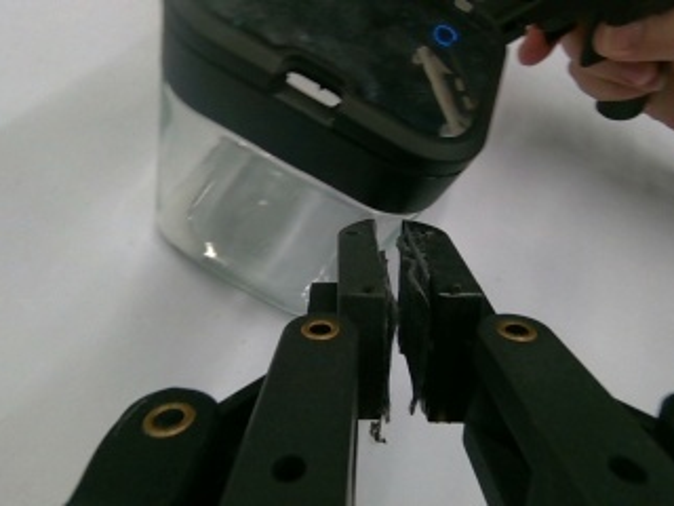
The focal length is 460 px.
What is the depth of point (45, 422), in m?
0.116
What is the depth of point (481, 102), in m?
0.099
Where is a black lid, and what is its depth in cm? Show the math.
Location: (401, 55)
Edges: (190, 106), (491, 106)
Size in pixels = 491 - 190 = 301 px
True size ~ 6.5 cm
Distance from the camera = focal length * true size / size in pixels = 460 * 6.5 / 301 = 9.9 cm
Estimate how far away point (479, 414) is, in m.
0.074
